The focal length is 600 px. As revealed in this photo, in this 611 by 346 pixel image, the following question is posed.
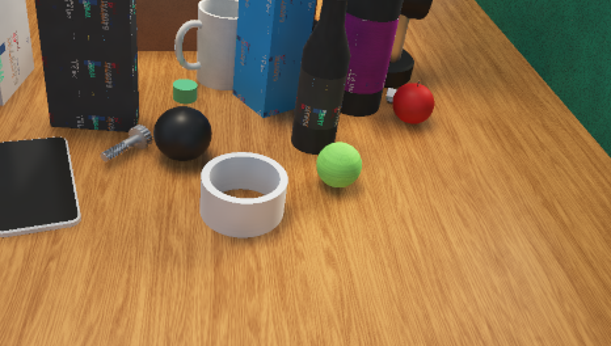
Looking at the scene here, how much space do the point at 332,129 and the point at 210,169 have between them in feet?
0.619

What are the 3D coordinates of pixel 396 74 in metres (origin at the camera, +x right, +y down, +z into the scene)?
(0.151, -0.164, 0.979)

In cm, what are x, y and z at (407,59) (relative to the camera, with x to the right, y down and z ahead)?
(17.5, -19.6, 101.4)

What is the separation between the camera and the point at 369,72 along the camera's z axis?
0.862 metres

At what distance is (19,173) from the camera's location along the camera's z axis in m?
0.703

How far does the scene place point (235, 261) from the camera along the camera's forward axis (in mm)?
641

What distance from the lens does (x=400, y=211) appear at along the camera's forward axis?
0.736 meters

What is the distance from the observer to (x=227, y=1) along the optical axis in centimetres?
90.9

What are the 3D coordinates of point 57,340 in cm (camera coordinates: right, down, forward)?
(-20.5, 14.0, 54.9)

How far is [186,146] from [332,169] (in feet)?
0.561

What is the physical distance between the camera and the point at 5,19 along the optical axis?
78.9cm

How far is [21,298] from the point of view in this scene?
1.907ft

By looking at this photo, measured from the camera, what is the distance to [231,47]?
87.7 cm

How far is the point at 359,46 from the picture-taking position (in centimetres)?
83.8
